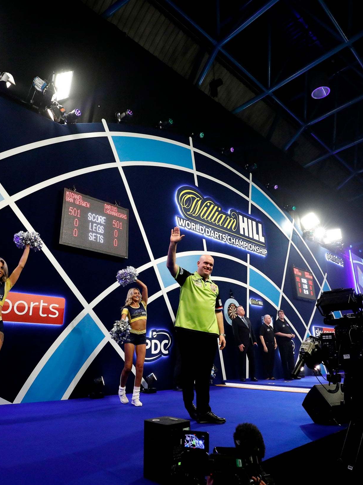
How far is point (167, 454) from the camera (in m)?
1.789
